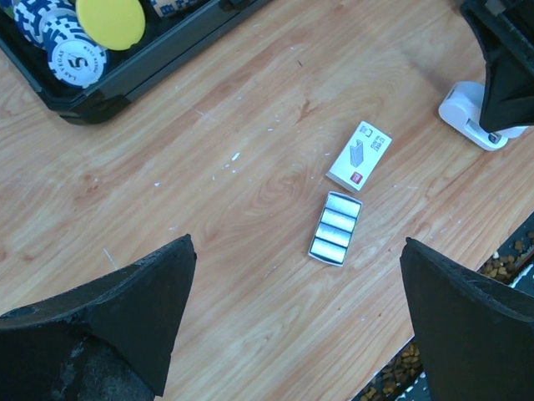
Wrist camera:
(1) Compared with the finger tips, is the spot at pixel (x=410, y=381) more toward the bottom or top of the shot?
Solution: bottom
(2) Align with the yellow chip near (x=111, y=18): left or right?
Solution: left
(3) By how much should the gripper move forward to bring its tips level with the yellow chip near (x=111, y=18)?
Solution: approx. 8.2 inches
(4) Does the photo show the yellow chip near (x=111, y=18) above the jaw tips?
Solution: yes
